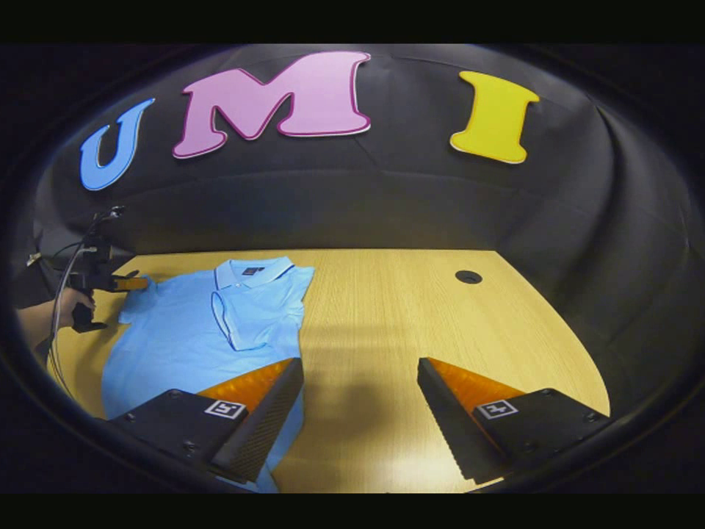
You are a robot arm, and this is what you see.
1. Point to the shirt, then give the depth in inches.
(183, 338), 10 in
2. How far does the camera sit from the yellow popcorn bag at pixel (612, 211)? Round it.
Yellow popcorn bag not found
3. Tell me the distance from the viewpoint to point (394, 346). Round it.
Roughly 11 in
